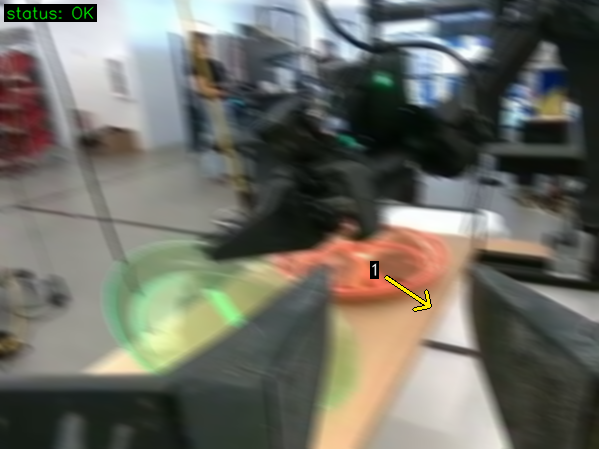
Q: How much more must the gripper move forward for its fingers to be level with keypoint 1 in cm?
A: 21.8 cm
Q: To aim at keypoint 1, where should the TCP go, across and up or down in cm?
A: Right 4.5 cm, down 13.8 cm
